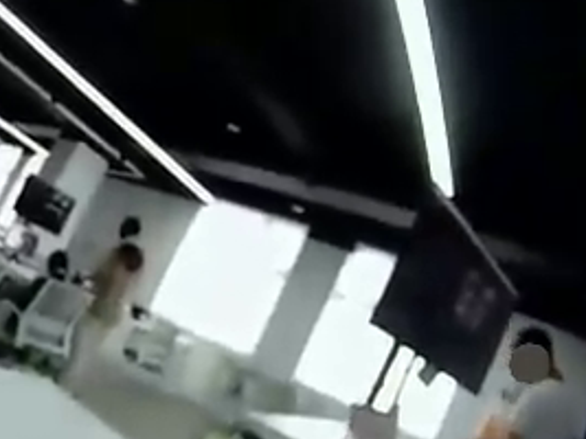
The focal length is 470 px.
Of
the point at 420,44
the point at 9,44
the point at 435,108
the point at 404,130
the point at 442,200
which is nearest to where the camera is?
the point at 442,200

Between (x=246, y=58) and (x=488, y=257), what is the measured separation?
2542 millimetres

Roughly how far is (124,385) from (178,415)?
19.1 cm

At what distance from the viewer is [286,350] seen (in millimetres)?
4937

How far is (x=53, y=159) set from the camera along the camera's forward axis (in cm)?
583.0

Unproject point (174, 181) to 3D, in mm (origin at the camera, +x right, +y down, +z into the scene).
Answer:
(-1596, -544, 6154)

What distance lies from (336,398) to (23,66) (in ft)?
16.84

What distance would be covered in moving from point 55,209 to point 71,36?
1.56m

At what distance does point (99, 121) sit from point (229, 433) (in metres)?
4.45

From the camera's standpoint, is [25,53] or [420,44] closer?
[420,44]

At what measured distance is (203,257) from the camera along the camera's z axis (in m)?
5.70

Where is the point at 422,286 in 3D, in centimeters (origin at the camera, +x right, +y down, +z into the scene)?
(28.7, 14.5, 99.8)

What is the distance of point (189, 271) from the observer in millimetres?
5658

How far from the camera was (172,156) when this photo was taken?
5.19 m

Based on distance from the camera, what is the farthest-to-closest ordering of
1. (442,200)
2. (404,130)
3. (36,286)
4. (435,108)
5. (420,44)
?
1. (404,130)
2. (36,286)
3. (435,108)
4. (420,44)
5. (442,200)

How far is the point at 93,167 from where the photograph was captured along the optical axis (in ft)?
19.91

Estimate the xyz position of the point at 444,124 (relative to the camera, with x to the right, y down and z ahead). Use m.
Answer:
(0.774, -0.514, 2.303)

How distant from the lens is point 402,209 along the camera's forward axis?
442.6 centimetres

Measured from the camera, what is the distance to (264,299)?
526.0cm

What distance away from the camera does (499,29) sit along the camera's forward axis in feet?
6.63

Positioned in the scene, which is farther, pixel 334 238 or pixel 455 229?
pixel 334 238

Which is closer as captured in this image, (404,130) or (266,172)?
(404,130)

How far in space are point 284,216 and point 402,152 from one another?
2341mm
